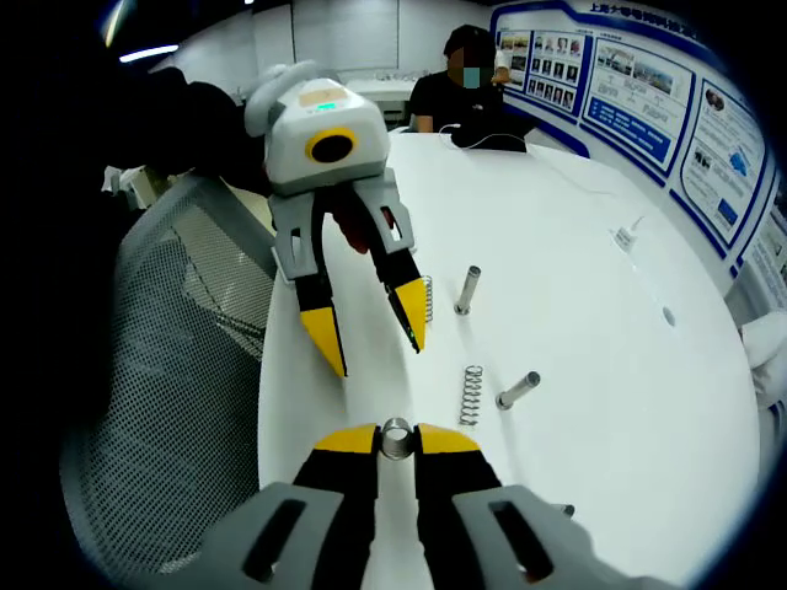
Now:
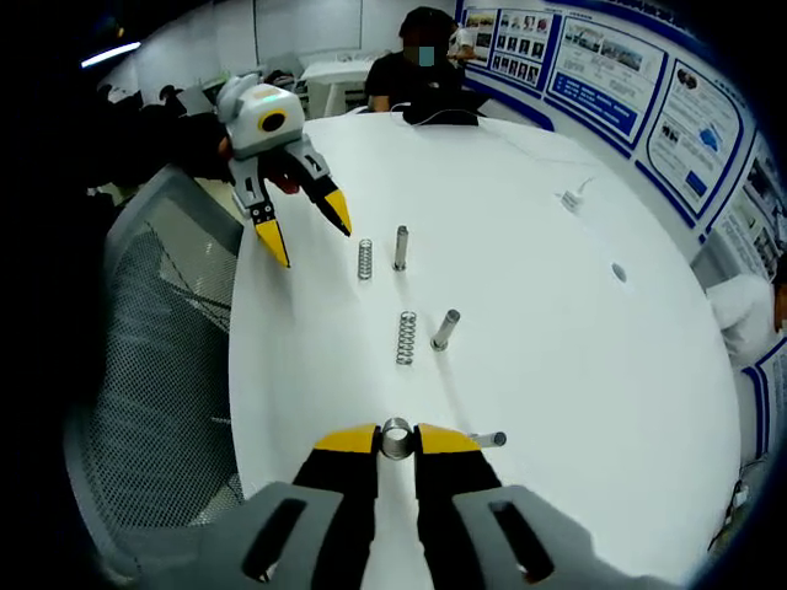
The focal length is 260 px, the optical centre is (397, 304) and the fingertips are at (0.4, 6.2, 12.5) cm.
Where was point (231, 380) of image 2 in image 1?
[260, 418]
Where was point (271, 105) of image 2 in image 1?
[332, 118]
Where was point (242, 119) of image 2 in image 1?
[283, 137]
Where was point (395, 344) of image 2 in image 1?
[458, 401]
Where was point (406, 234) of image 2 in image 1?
[477, 275]
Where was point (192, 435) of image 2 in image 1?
[210, 487]
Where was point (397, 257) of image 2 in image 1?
[463, 300]
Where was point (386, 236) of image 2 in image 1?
[447, 273]
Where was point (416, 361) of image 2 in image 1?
[480, 421]
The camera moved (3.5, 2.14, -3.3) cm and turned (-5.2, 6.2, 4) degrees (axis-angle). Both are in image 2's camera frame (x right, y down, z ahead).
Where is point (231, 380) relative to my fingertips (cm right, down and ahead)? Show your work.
Same point in image 1: (260, 418)
Lens distortion: too large to triangulate
Depth by eye ≈ 21.6 cm
Right of the camera ≈ -16.8 cm
Down from the camera ≈ 7.7 cm
Offset = (right, down, depth) − fingertips = (-16.8, 7.7, 21.6) − (0.4, 6.2, 12.5) = (-17.2, 1.5, 9.1) cm
Would the fingertips close on that exact spot? no
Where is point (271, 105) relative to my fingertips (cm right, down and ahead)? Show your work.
Same point in image 1: (332, 118)
Lens distortion: too large to triangulate
Depth by eye ≈ 15.2 cm
Right of the camera ≈ -10.7 cm
Down from the camera ≈ -16.9 cm
Offset = (right, down, depth) − fingertips = (-10.7, -16.9, 15.2) − (0.4, 6.2, 12.5) = (-11.1, -23.1, 2.7) cm
Would the fingertips close on that exact spot? no
